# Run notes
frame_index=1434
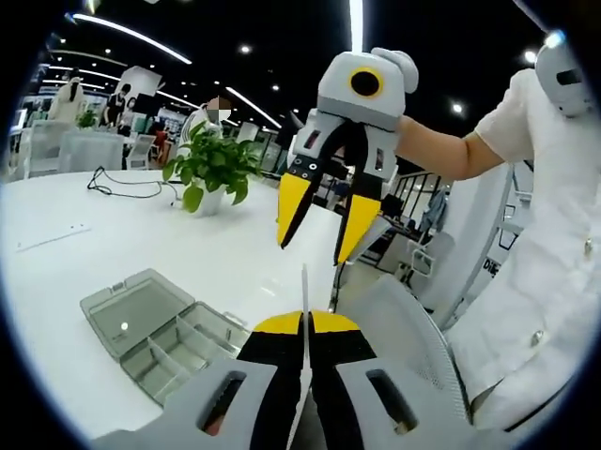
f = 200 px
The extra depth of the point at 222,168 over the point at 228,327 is thirty-five centimetres.
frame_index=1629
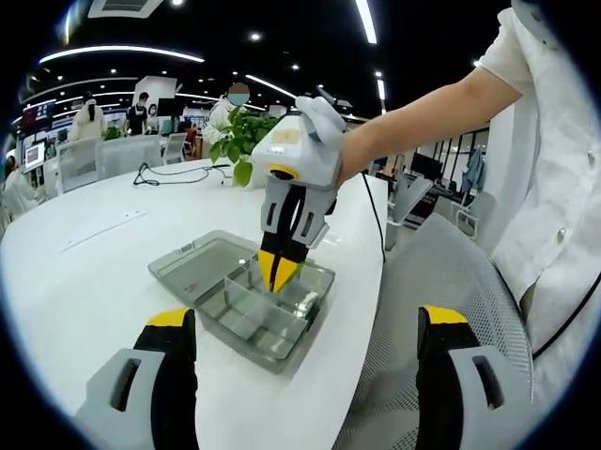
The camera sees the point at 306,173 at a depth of sixteen centimetres.
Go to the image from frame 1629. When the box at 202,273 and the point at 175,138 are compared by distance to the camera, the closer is the box at 202,273.
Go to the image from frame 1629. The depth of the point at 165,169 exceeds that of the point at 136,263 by fifty-eight centimetres.
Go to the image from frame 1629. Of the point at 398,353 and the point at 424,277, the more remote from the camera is the point at 424,277.
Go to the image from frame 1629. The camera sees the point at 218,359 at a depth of sixteen centimetres.
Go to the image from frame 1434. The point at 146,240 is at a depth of thirty-five centimetres.
